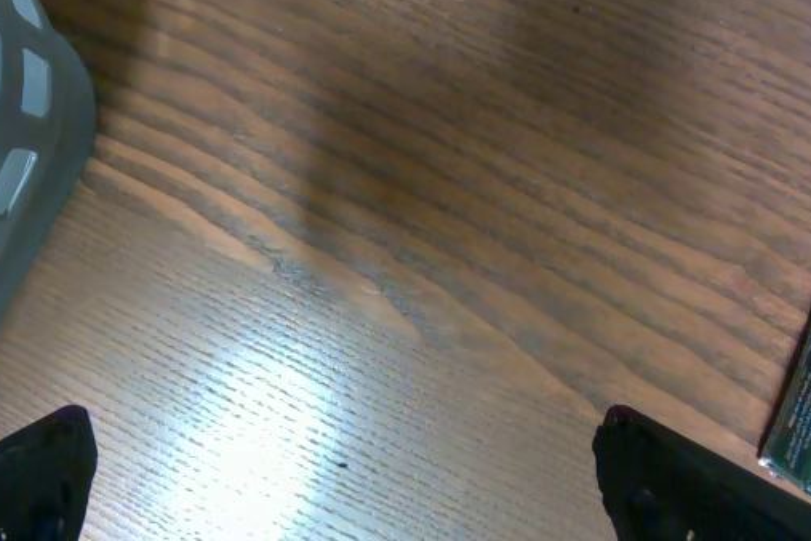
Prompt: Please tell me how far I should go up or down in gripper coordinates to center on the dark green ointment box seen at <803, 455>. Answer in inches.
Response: down: 2.5

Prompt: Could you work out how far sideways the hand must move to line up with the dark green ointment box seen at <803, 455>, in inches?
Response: right: 6.1

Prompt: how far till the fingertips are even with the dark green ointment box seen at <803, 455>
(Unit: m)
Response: 0.055

